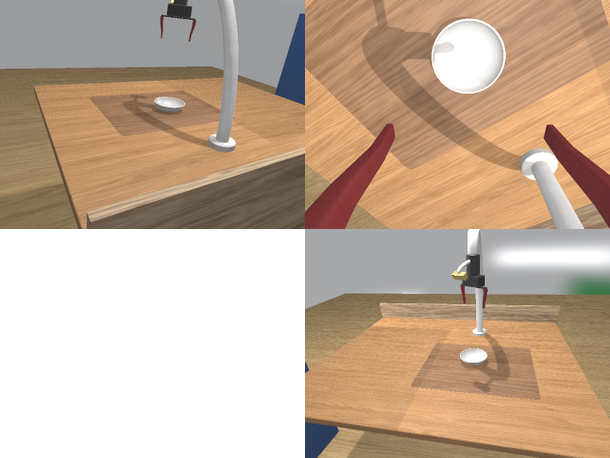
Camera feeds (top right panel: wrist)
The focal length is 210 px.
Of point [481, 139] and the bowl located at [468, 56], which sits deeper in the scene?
point [481, 139]

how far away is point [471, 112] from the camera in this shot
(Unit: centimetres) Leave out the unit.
47.4

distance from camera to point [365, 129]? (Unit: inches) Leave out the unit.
19.5

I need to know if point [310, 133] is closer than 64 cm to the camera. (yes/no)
Yes.

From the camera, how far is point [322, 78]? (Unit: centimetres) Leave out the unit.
43.9

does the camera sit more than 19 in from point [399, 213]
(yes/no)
Yes.

